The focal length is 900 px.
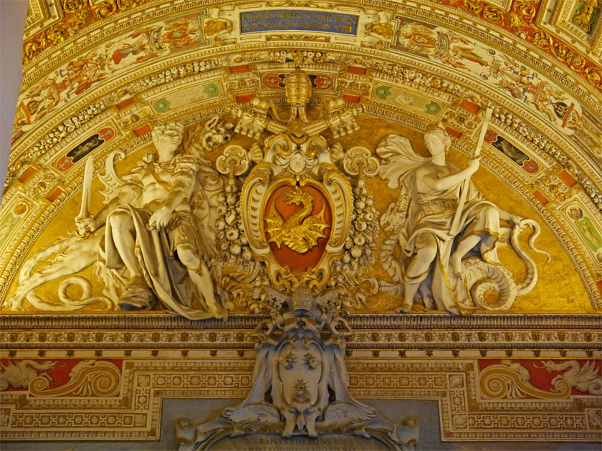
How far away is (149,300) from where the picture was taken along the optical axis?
9.79 meters

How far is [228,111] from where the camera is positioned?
10.9m

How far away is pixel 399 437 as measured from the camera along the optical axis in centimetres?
910

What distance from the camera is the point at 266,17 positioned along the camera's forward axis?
10.2 m

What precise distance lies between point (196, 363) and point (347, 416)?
1705mm

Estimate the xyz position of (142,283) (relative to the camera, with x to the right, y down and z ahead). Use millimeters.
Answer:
(-1732, 629, 9828)

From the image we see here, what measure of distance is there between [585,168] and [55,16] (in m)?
6.06

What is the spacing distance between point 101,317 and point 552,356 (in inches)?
191

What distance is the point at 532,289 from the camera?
32.9ft

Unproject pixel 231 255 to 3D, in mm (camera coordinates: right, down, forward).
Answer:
(-784, 334, 10109)

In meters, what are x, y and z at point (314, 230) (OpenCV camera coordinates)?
(0.15, 0.06, 10.19)

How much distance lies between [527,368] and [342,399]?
2.02m

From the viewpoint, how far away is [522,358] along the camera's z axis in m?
9.62

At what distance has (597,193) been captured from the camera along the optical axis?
10.1 meters

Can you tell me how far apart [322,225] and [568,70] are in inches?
126

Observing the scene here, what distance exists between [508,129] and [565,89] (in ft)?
2.69

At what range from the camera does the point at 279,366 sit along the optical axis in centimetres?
937

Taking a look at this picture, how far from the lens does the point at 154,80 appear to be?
10.5 meters
